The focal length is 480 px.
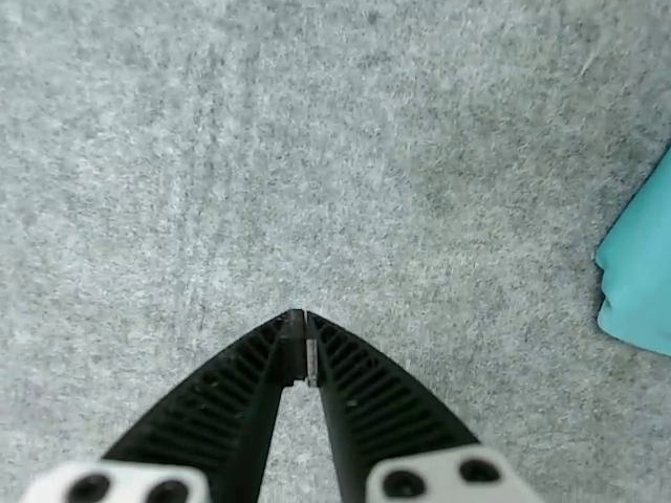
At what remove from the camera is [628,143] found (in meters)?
0.178

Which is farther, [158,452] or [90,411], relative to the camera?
[90,411]

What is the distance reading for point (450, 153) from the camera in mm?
180

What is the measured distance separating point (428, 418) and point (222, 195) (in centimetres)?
12.4

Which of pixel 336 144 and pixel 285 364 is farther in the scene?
pixel 336 144

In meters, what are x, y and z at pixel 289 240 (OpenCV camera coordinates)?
(-0.013, -0.002, 0.191)

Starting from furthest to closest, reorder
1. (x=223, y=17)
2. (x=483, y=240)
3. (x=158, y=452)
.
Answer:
1. (x=483, y=240)
2. (x=223, y=17)
3. (x=158, y=452)

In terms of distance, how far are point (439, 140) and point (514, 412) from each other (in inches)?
5.04

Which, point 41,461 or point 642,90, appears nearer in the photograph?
point 642,90

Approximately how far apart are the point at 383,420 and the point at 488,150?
12.4 cm

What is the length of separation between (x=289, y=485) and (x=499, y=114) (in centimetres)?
18.9

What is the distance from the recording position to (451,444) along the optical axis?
81 mm

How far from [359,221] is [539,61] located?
8.5 centimetres

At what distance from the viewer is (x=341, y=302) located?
0.200 meters

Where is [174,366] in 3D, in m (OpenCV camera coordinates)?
(-0.065, 0.052, 0.210)

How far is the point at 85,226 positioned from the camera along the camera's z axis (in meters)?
0.190

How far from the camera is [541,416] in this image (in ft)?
0.712

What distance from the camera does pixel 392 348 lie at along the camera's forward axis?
207mm

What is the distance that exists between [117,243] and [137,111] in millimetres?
53

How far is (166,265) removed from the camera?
195 mm

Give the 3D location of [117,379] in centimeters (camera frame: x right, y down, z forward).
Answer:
(-9.1, 5.9, 21.2)

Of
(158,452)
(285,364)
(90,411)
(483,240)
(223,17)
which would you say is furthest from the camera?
(90,411)

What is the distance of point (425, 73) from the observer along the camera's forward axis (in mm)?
170
